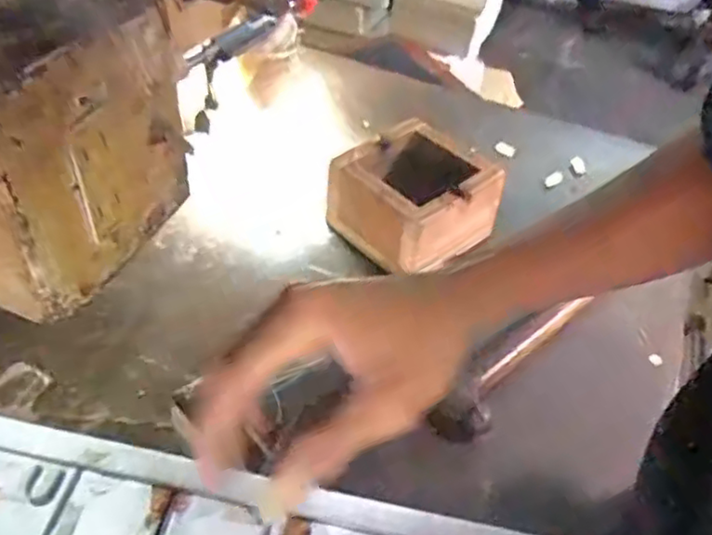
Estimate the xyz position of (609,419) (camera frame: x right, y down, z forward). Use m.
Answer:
(0.208, 0.124, 0.558)

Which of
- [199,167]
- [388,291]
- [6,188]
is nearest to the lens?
[6,188]

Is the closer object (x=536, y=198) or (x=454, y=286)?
(x=454, y=286)

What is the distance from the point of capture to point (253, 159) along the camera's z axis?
762 mm

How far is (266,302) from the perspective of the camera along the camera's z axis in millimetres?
604

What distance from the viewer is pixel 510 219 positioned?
0.794 m

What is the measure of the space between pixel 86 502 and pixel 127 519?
0.101 ft

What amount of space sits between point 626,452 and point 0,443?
465 millimetres

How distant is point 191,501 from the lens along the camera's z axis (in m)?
0.445

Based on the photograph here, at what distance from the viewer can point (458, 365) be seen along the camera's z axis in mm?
300

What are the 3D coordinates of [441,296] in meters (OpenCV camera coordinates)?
(0.040, 0.013, 0.309)

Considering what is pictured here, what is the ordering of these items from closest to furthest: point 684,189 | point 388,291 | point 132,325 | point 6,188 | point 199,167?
point 6,188
point 388,291
point 684,189
point 132,325
point 199,167

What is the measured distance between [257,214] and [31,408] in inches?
14.61

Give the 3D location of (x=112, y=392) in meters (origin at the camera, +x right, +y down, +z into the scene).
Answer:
(-0.190, 0.097, 0.518)

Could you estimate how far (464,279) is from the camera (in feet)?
1.047

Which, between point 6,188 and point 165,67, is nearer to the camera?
point 6,188

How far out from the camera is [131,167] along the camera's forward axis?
337 mm

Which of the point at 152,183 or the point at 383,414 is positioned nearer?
the point at 383,414

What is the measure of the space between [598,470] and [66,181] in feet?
1.455

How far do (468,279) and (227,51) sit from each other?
289 mm

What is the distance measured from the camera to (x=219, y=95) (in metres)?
0.667

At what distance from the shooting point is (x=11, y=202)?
27.0 centimetres

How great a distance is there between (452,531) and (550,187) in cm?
42.3
